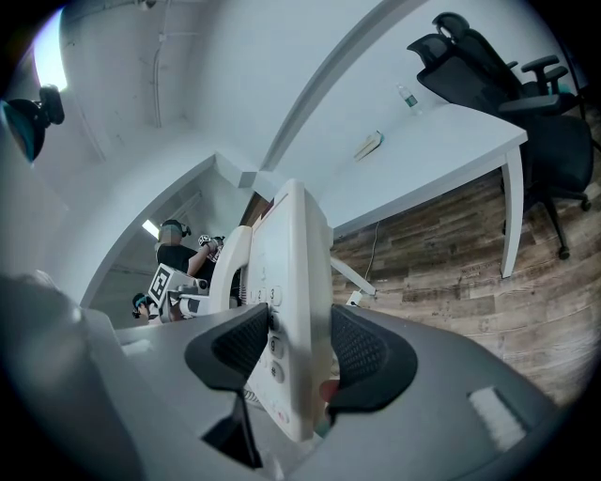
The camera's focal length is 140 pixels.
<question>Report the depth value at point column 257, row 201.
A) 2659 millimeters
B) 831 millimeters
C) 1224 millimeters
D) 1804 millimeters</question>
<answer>A</answer>
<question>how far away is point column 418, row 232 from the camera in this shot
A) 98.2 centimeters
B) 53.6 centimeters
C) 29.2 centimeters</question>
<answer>A</answer>
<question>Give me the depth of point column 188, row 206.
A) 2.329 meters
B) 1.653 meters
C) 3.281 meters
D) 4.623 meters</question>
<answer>C</answer>
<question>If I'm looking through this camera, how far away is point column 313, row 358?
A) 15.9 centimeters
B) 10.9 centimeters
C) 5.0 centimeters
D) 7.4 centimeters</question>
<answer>D</answer>
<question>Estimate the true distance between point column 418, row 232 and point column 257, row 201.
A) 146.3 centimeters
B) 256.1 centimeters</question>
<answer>B</answer>
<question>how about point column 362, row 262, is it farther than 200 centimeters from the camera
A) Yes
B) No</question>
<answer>B</answer>
